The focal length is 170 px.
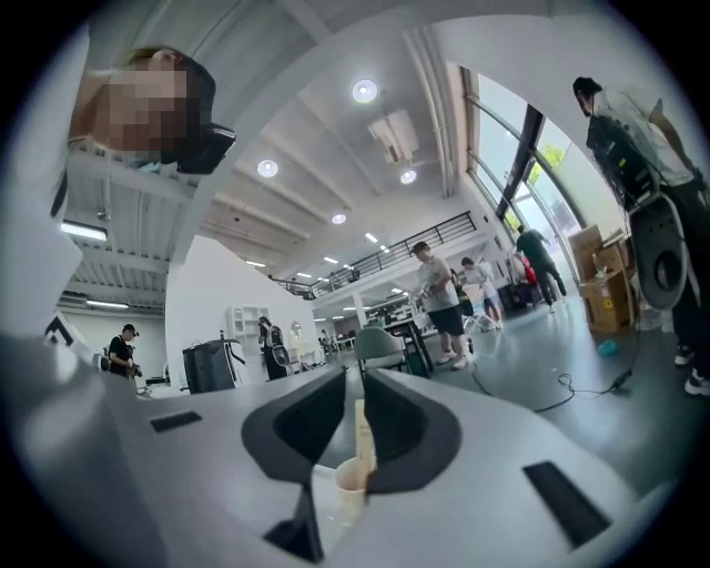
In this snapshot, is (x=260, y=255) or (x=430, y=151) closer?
(x=430, y=151)

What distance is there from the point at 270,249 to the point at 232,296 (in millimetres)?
5240

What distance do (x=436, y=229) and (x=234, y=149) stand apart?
6315 millimetres

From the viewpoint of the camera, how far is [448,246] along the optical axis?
17.410ft

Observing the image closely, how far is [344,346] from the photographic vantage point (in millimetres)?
7065

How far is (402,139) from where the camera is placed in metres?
3.71

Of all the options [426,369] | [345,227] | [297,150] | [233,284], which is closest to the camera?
[426,369]

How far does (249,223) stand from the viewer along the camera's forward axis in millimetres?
6140

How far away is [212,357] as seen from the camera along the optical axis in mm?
1767

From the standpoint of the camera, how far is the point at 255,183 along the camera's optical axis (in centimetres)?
476.8

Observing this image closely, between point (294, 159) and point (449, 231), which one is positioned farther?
point (449, 231)

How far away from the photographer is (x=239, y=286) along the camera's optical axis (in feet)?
11.97

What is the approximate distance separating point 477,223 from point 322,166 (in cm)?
573.1

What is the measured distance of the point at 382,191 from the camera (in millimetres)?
6410

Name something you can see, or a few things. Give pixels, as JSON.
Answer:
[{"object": "pale wooden toothbrush", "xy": [361, 433]}]

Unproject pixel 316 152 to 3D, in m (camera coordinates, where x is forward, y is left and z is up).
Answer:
(4.381, 1.284, 4.239)

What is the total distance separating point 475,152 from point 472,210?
2.04m

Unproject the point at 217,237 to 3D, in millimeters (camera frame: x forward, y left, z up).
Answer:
(5912, 6081, 2123)
